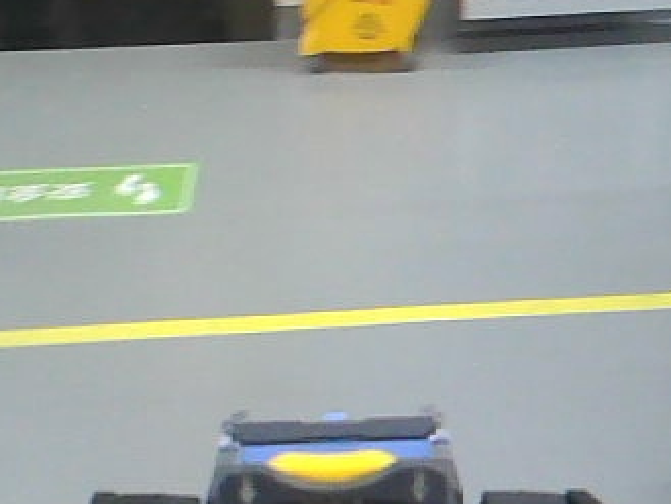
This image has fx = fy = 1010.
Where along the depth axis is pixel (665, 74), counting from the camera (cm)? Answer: 310.0 cm
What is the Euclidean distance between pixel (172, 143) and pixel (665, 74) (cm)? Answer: 149.9 cm
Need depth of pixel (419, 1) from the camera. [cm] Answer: 308.7 cm
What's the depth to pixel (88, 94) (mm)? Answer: 3138 mm
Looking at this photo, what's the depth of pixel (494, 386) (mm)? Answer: 1838 mm
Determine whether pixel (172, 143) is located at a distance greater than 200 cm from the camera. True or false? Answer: true
